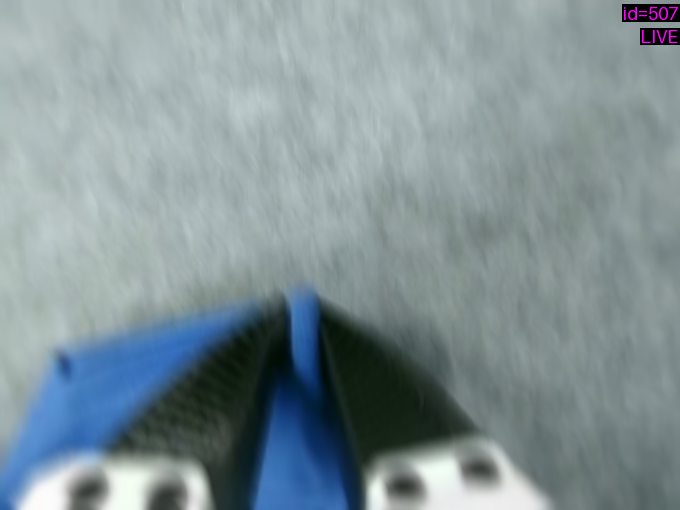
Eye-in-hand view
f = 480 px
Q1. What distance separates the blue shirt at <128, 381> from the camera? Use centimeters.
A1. 13.1

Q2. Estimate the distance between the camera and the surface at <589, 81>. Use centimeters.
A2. 14.8

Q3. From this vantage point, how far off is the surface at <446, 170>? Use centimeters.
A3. 15.1

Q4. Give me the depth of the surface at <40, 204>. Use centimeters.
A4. 16.9

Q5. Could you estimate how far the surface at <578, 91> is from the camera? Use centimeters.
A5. 14.8

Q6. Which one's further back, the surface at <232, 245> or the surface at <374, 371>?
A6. surface at <232, 245>

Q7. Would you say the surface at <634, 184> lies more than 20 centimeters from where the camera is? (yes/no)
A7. no

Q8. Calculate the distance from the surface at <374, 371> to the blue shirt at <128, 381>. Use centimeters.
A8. 7.1

